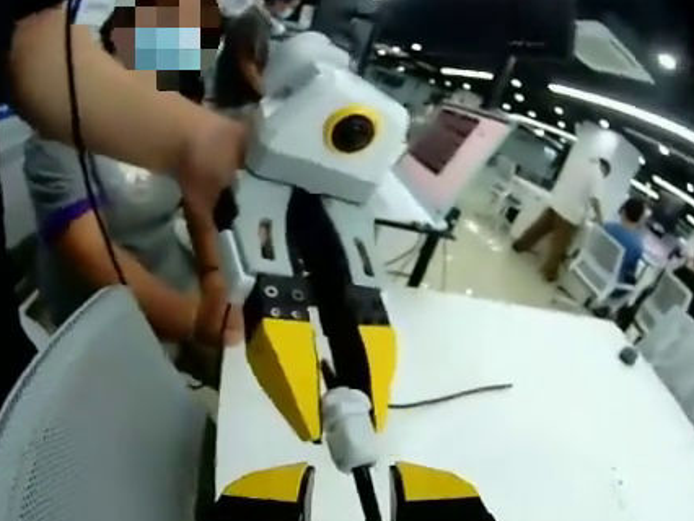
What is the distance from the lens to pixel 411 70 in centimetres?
502.9

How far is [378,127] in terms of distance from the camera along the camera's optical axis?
16.0cm

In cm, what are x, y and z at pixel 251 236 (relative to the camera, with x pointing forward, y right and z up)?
(14.7, -4.1, 1.1)

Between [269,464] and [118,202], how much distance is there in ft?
1.650

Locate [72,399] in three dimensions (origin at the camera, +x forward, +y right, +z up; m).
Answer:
(0.172, -0.197, -0.093)

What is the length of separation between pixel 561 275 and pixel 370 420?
12.048ft

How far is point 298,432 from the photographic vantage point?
11.6 cm

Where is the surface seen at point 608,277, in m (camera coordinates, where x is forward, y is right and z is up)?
(2.094, 2.013, -0.068)

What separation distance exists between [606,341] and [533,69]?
17.303ft

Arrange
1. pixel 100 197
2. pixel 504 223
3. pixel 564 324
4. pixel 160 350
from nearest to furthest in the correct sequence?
pixel 160 350 → pixel 100 197 → pixel 564 324 → pixel 504 223

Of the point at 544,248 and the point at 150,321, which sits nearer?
the point at 150,321

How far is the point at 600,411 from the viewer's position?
0.503 metres

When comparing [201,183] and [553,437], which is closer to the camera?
[201,183]

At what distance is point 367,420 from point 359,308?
0.055 meters

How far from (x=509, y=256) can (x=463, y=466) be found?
3.528 metres

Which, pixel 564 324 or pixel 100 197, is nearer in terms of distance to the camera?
pixel 100 197

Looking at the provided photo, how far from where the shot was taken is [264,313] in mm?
126

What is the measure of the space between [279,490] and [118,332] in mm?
238

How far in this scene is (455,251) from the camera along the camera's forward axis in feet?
10.149

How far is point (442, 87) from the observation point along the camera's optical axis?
4.956 metres

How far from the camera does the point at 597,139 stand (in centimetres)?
416.5

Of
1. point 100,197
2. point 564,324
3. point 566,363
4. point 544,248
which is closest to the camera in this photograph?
point 100,197

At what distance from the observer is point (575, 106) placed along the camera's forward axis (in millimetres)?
4394
